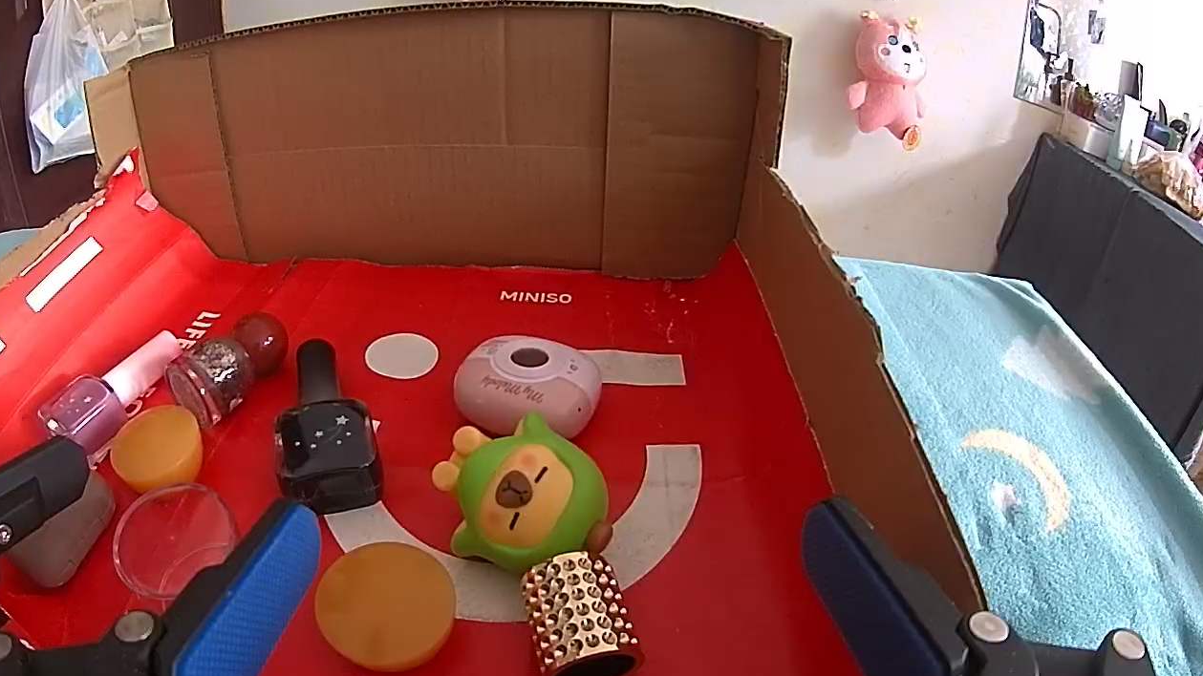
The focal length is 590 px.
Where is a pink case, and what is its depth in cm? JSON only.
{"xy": [511, 377], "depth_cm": 19.9}
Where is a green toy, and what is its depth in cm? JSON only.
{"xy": [533, 497], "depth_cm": 14.6}
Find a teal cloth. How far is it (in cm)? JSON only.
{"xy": [1005, 368], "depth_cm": 25.5}
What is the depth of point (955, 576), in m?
0.084
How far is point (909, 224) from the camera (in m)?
1.088
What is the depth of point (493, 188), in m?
0.283
